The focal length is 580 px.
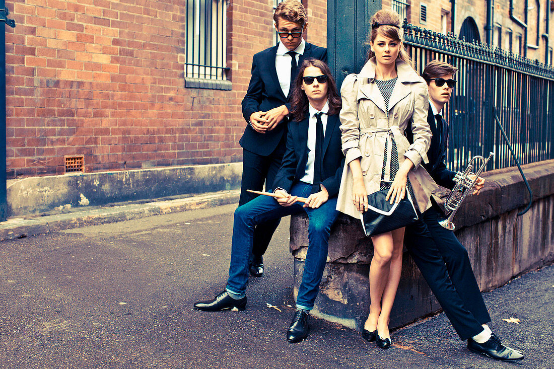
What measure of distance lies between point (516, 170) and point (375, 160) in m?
3.07

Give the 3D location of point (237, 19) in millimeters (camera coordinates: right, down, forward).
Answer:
(-683, -2844, 10008)

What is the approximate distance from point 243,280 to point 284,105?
1240mm

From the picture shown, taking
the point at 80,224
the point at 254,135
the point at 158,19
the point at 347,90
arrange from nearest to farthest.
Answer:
1. the point at 347,90
2. the point at 254,135
3. the point at 80,224
4. the point at 158,19

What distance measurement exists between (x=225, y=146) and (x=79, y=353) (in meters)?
7.07

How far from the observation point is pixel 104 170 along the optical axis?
8.10 metres

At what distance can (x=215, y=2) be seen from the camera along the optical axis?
32.5ft

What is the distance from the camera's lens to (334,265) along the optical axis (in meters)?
3.71

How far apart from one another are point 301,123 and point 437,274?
4.11ft

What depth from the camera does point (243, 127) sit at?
10.4 meters

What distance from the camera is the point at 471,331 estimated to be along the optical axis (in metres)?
3.32

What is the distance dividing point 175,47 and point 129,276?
5.22 m

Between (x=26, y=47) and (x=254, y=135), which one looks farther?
(x=26, y=47)

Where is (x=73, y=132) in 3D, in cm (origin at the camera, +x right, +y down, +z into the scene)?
(-269, -69, 765)

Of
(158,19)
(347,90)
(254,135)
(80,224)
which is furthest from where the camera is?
(158,19)

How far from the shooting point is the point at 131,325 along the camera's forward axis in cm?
358

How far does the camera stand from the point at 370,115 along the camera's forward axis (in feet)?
10.9

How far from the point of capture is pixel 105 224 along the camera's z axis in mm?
7008

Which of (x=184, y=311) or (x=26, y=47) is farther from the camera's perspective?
(x=26, y=47)

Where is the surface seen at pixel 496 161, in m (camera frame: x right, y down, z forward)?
(2.10, -0.22, 5.53)

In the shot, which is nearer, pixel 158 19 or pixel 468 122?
pixel 468 122

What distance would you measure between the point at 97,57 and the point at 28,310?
4.88m

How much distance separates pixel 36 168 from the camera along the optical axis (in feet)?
23.8
